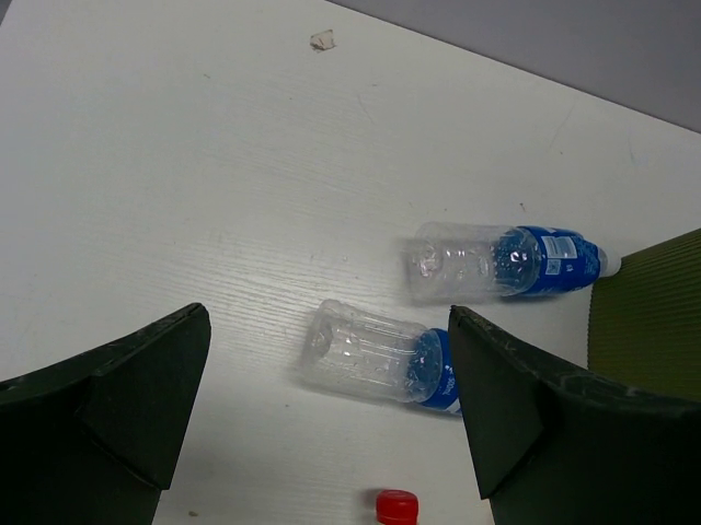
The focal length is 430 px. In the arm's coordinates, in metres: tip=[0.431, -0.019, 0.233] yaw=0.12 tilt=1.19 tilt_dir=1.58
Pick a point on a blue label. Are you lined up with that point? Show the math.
Blue label: at (571, 265)
Spot straight below the gripper: (266, 359)
Error right in the picture ≈ 0.248 m
Error up in the picture ≈ 0.080 m
Picture right, in the arm's axes = (cos(yaw), sin(yaw)) = (cos(0.12), sin(0.12)) = (0.993, 0.120)
Picture up, in the arm's axes = (-sin(yaw), cos(yaw)) = (-0.120, 0.993)
Move = error right * picture right + error up * picture up = 0.248 * (0.993, 0.120) + 0.080 * (-0.120, 0.993) = (0.237, 0.109) m
New position = tip + move = (0.431, -0.019) + (0.237, 0.109) = (0.668, 0.090) m
Length of the move = sqrt(0.237^2 + 0.109^2) = 0.261 m
Lined up (within 0.02 m)? 0.261 >= 0.02, so no
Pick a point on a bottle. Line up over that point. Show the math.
Bottle: at (362, 354)
Spot straight below the gripper: (266, 359)
Error right in the picture ≈ 0.079 m
Error up in the picture ≈ 0.005 m
Picture right, in the arm's axes = (cos(yaw), sin(yaw)) = (cos(0.12), sin(0.12)) = (0.993, 0.120)
Picture up, in the arm's axes = (-sin(yaw), cos(yaw)) = (-0.120, 0.993)
Move = error right * picture right + error up * picture up = 0.079 * (0.993, 0.120) + 0.005 * (-0.120, 0.993) = (0.078, 0.014) m
New position = tip + move = (0.431, -0.019) + (0.078, 0.014) = (0.509, -0.005) m
Length of the move = sqrt(0.078^2 + 0.014^2) = 0.079 m
Lined up to begin with (within 0.02 m)? 0.079 >= 0.02, so no
